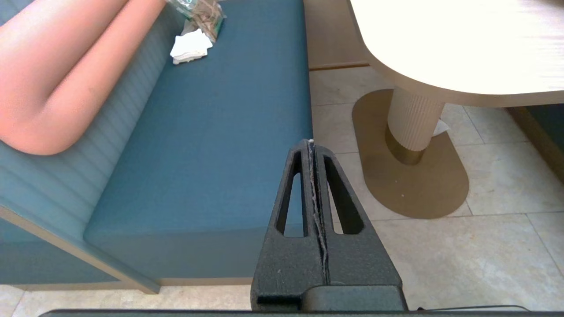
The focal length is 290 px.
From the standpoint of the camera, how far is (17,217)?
1.623ft

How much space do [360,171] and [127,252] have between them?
86.8 centimetres

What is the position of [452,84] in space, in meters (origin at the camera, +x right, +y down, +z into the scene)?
(0.206, -0.093, 0.348)

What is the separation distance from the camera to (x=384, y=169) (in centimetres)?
116.2

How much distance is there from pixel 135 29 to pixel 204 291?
81.6 cm

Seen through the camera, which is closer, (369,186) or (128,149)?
(128,149)

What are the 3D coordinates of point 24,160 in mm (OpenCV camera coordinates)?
(-462, 1, 501)

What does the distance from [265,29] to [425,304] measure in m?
1.079

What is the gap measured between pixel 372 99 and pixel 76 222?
1.292 meters

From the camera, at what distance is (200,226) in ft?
1.873

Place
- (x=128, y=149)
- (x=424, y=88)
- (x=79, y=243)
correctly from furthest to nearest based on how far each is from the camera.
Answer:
(x=128, y=149)
(x=79, y=243)
(x=424, y=88)

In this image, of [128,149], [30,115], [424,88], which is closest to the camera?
[424,88]

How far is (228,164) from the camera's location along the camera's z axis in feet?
2.202

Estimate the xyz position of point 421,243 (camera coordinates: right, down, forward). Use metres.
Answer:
(0.465, 0.283, 0.964)

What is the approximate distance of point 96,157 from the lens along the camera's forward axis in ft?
2.181

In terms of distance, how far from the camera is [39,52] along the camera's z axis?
1.697 ft

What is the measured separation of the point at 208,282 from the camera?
0.906m

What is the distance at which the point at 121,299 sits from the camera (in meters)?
0.926

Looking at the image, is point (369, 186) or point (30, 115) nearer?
point (30, 115)

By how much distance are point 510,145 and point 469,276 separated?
0.630 m

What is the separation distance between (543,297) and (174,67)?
4.452 ft

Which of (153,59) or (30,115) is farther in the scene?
(153,59)

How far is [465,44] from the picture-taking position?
0.401m
